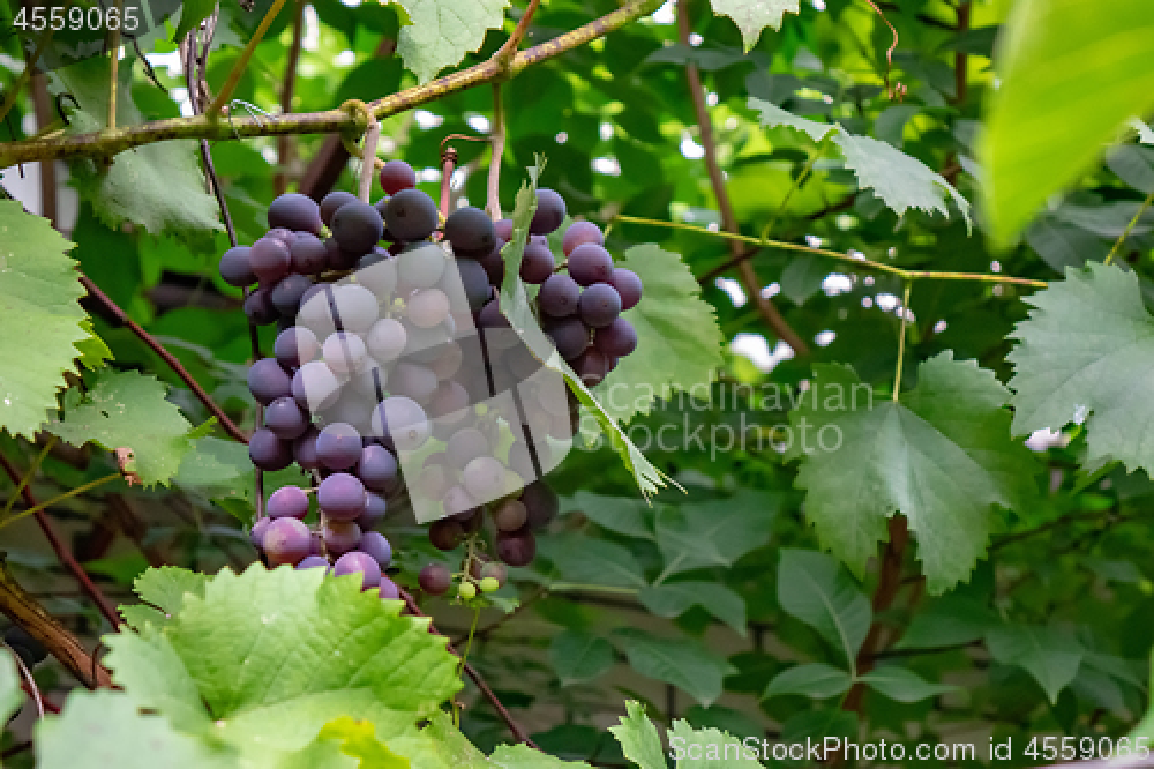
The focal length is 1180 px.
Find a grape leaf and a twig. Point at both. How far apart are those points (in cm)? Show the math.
Grape leaf: pixel (285, 661), depth ≈ 35.0 cm
Twig: pixel (165, 359), depth ≈ 50.7 cm
Difference in the image plane ≈ 13.0 cm
Depth difference = 50.7 − 35.0 = 15.7 cm
Straight-line distance = √(difference in the image plane² + depth difference²) = √(13.0² + 15.7²) = 20.4 cm
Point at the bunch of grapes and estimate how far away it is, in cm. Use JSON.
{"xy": [418, 377], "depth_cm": 42.0}
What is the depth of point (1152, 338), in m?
0.579
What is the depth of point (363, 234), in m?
0.419
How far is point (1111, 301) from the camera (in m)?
0.589
